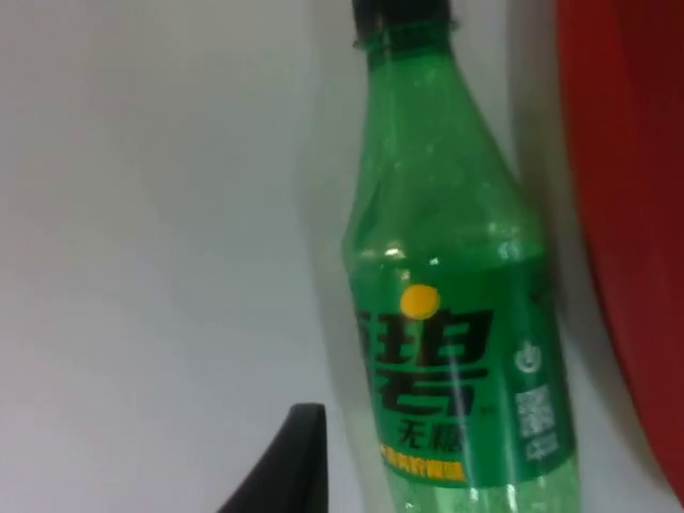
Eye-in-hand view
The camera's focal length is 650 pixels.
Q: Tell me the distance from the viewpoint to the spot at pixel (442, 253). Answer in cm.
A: 17.3 cm from the camera.
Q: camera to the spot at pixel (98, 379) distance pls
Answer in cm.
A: About 21.6 cm from the camera.
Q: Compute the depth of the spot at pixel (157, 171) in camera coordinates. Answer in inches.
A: About 8.5 in from the camera.
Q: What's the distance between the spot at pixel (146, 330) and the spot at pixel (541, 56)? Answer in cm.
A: Roughly 16.6 cm in a straight line.
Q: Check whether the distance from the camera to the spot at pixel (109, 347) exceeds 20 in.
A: No
